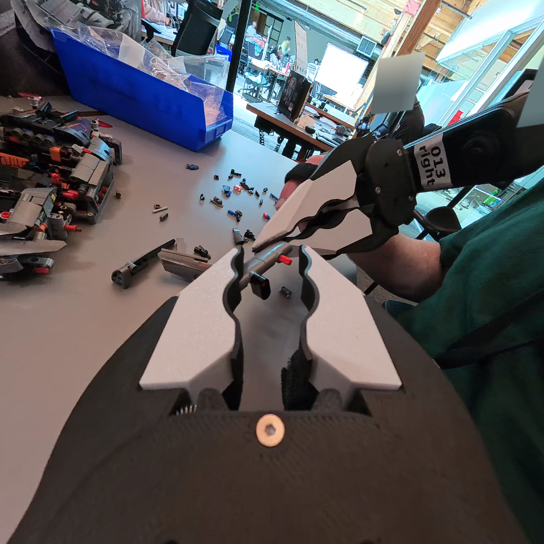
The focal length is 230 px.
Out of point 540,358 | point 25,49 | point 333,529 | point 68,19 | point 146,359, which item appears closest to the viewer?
point 333,529

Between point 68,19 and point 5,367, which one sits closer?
point 5,367

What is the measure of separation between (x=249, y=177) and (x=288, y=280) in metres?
0.307

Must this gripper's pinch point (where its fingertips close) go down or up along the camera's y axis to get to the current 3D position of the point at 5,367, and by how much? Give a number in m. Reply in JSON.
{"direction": "down", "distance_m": 0.078}

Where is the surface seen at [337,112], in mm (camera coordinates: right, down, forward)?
(833, -2036, 2910)

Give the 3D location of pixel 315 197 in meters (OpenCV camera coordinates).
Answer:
(0.032, -0.054, 0.167)

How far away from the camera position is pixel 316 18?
4.946 metres

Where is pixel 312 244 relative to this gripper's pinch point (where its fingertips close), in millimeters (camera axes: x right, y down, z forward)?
(30, -4, 16)

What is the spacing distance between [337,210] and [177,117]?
438mm

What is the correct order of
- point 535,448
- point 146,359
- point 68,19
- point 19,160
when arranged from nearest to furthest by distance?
point 146,359, point 535,448, point 19,160, point 68,19

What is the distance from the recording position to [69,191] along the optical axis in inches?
9.67

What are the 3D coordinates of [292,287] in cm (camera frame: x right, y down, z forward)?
(2.8, 2.1, 30.6)

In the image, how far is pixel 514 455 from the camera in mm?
153

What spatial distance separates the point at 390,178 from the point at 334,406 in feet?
0.642

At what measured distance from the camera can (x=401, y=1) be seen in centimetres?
458.5

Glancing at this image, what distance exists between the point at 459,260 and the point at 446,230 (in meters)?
0.271

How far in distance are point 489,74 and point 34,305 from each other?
589.8 centimetres

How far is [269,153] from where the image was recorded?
689mm

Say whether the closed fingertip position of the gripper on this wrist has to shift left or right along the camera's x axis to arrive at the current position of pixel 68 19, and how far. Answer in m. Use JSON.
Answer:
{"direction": "left", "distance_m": 0.376}

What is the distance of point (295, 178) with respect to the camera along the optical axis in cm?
20.4

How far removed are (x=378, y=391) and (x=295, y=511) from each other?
0.110 feet

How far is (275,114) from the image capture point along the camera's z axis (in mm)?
1680

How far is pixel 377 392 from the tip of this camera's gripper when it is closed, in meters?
0.107

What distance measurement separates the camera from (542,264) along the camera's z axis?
0.189m

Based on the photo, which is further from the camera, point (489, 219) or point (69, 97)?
point (69, 97)

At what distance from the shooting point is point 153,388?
6.1cm
